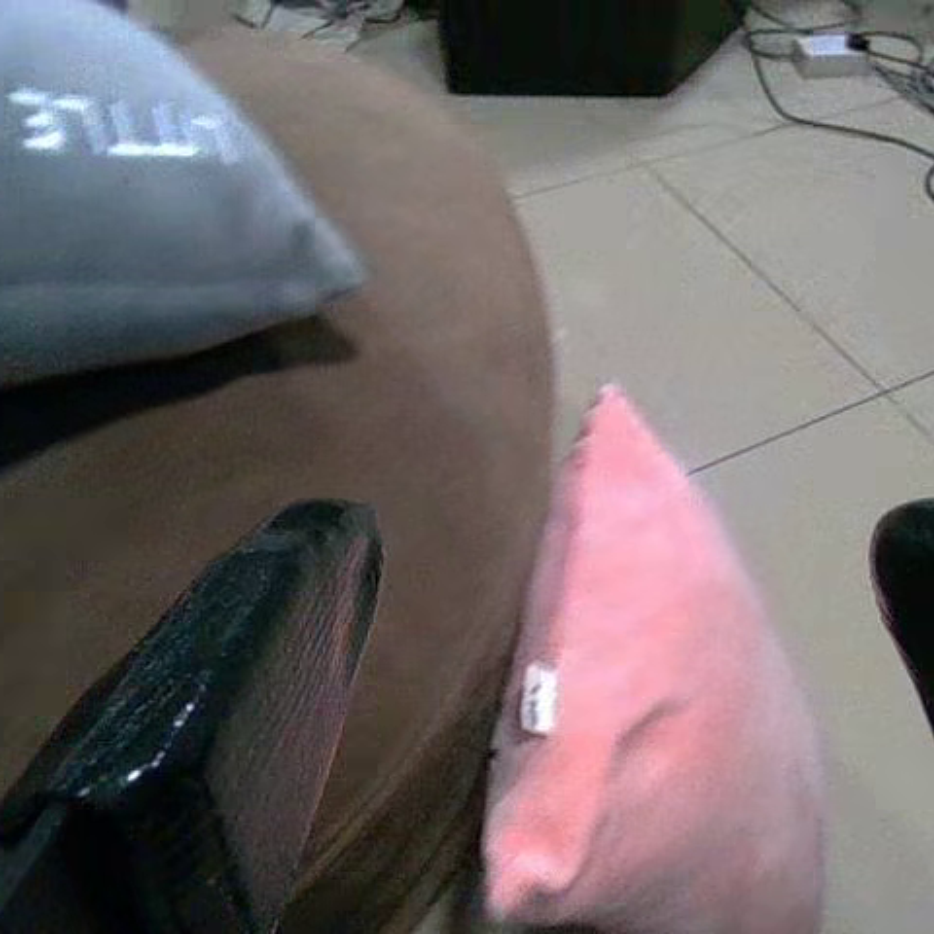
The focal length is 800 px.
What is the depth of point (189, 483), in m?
0.357
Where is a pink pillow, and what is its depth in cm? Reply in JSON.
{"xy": [652, 806], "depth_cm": 36.7}
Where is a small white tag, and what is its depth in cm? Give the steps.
Position in the image: (539, 691)
Opposite edges: (536, 734), (541, 666)
Size in pixels = sqrt((541 - 536)^2 + (734 - 666)^2) = 68 px
Physical size ≈ 3.1 cm
Depth = focal length * physical size / size in pixels = 800 * 3.1 / 68 = 36.5 cm
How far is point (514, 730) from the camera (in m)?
0.379
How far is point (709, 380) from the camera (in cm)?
98.1
